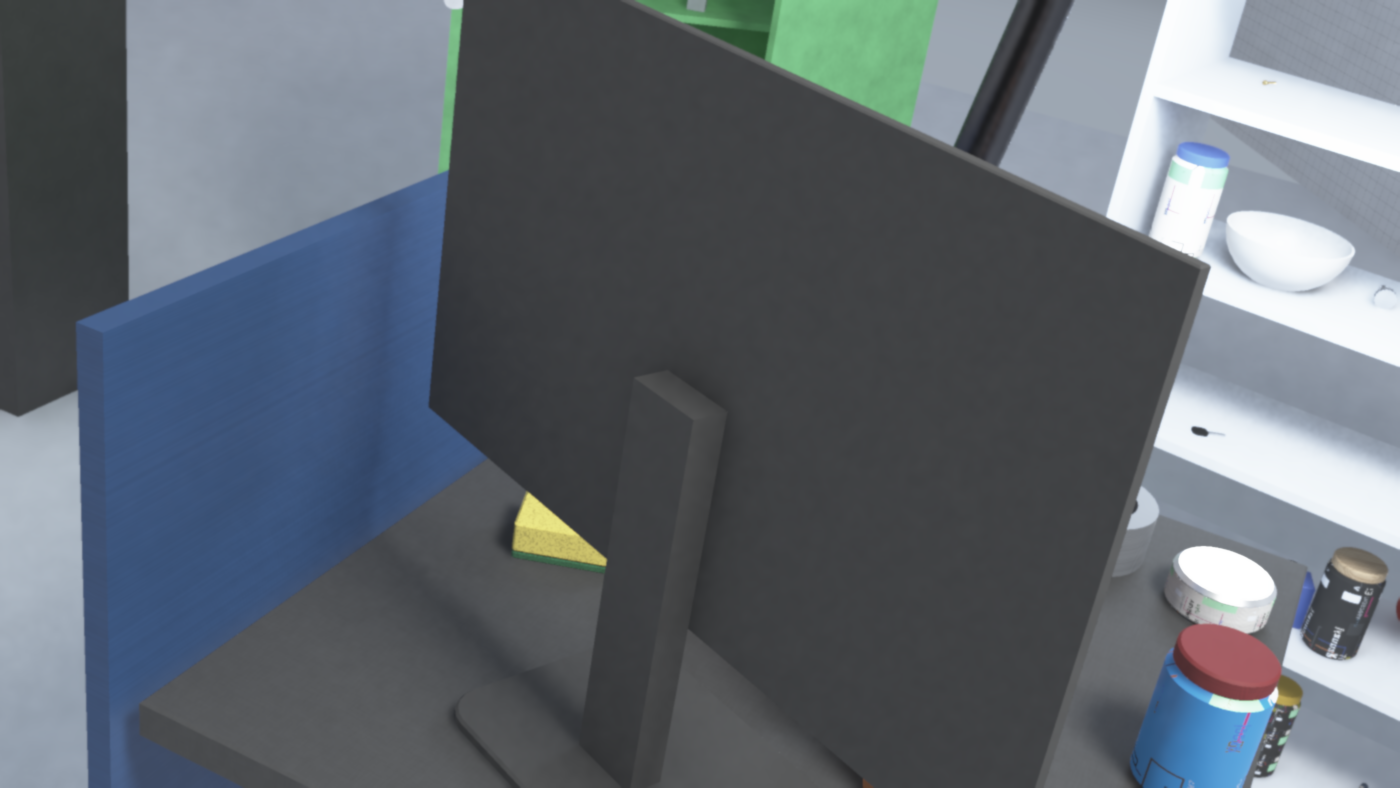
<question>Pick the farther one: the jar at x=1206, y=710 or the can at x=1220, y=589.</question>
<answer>The can</answer>
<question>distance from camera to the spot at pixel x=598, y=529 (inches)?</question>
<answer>About 40.2 inches</answer>
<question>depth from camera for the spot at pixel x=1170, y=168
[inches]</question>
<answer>About 86.9 inches</answer>
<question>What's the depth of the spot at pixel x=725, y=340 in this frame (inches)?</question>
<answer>About 35.0 inches</answer>
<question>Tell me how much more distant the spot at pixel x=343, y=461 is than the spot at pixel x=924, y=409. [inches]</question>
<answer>About 16.0 inches</answer>
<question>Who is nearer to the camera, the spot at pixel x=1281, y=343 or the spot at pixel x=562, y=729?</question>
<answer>The spot at pixel x=562, y=729</answer>
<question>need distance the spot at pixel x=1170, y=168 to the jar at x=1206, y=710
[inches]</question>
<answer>About 51.7 inches</answer>
